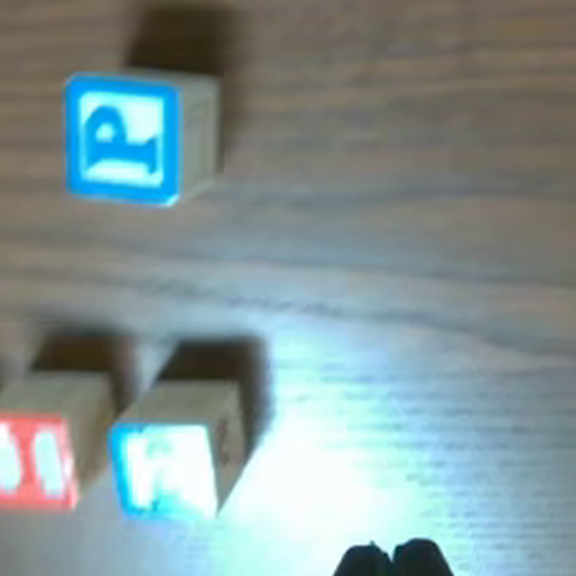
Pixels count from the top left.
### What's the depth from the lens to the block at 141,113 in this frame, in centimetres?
20.1

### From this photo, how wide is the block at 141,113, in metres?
0.039

